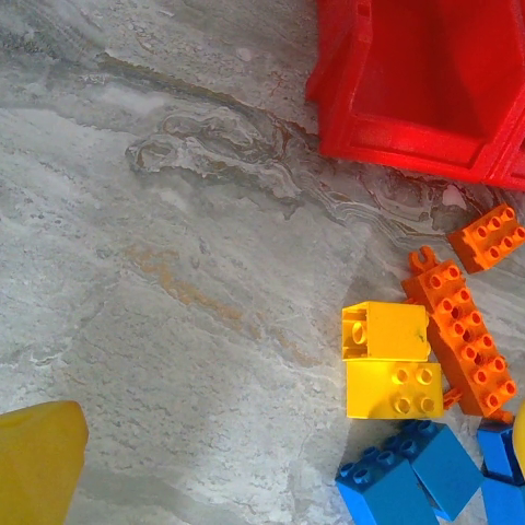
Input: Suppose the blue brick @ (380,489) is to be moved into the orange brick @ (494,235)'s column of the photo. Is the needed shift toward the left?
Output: No.
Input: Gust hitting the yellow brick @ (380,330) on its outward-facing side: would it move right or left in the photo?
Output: Left.
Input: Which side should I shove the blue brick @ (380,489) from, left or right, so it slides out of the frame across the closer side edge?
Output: Left.
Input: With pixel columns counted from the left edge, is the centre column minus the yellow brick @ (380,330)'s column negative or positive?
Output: Negative.
